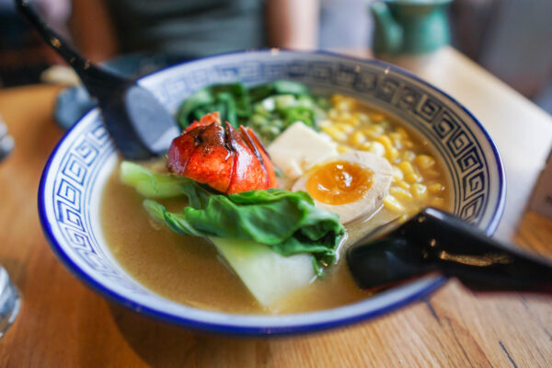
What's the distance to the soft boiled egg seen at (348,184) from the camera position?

Looks like 23.3 cm.

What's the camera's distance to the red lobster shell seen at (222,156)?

Depth: 20.4 cm.

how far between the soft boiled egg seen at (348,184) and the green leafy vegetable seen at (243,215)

7.4 cm or so.

